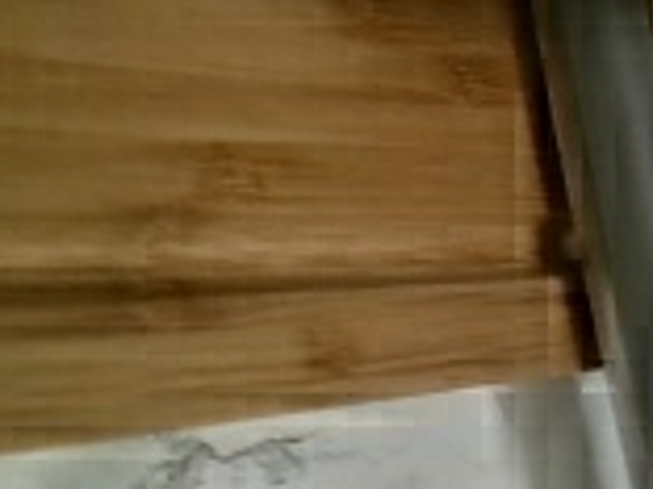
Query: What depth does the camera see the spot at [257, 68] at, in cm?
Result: About 16.2 cm
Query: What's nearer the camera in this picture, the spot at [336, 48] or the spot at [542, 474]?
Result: The spot at [336, 48]
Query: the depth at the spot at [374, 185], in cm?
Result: About 17.0 cm
